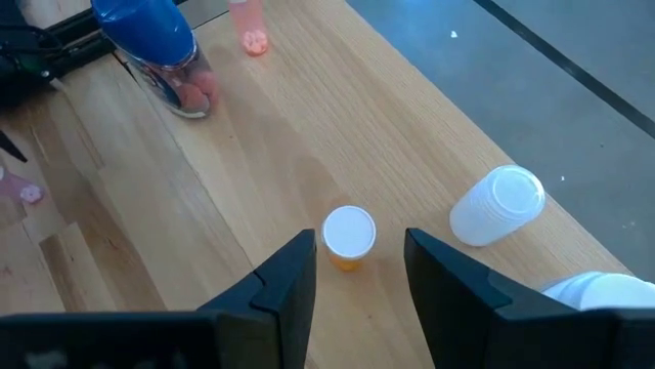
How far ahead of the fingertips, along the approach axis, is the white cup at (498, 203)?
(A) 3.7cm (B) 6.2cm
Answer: B
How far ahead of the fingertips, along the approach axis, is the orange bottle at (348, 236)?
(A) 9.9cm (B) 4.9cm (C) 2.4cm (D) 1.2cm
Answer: B
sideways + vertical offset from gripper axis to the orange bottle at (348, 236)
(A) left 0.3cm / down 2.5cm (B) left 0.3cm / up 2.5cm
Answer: A
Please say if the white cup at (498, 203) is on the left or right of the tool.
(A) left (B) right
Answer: B
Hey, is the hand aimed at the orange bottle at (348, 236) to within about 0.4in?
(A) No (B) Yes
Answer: A
